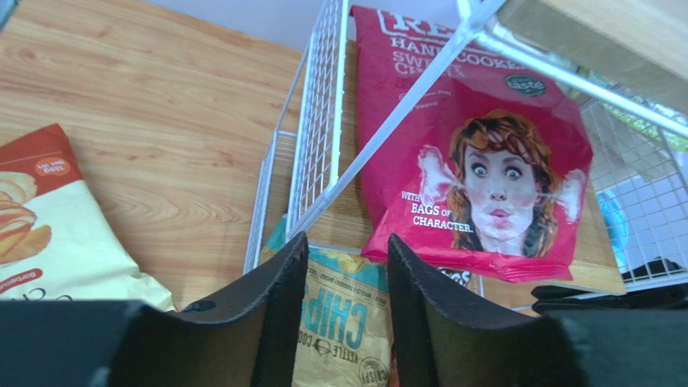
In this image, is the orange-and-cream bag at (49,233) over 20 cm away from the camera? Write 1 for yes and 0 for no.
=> 1
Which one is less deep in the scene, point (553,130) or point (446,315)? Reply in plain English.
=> In the depth comparison of point (553,130) and point (446,315), the closer one is point (446,315).
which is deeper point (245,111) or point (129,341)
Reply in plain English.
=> Given point (245,111) and point (129,341), the farther one from the lens is point (245,111).
